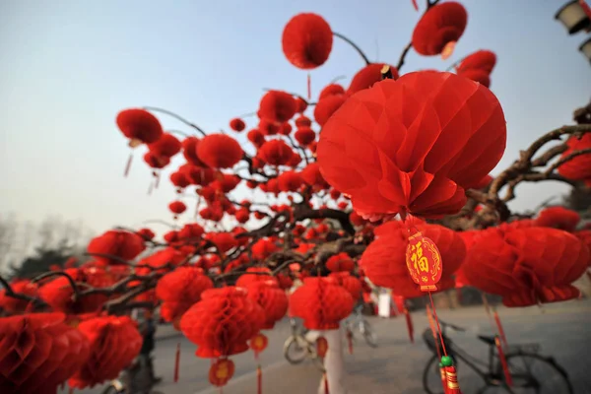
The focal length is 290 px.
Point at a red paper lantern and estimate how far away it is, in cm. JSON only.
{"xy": [412, 145], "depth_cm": 33.5}
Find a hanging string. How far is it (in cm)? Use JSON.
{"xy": [437, 323], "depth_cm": 32.7}
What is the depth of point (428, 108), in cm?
32.7
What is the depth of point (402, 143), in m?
0.336
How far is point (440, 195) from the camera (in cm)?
34.0
